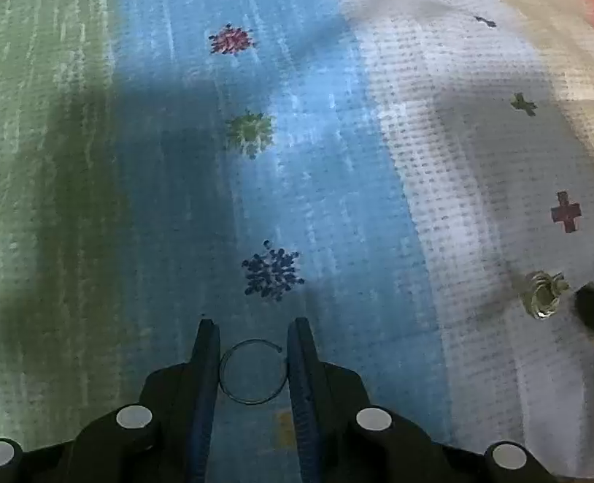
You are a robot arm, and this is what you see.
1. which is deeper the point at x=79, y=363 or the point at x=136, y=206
point at x=136, y=206
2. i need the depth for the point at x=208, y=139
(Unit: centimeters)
18.0
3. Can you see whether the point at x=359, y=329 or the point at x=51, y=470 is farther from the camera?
point at x=359, y=329
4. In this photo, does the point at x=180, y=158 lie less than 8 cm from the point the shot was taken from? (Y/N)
N
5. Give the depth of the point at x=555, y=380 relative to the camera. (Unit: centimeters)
16.4
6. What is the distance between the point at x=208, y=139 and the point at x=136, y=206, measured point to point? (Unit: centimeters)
4.0
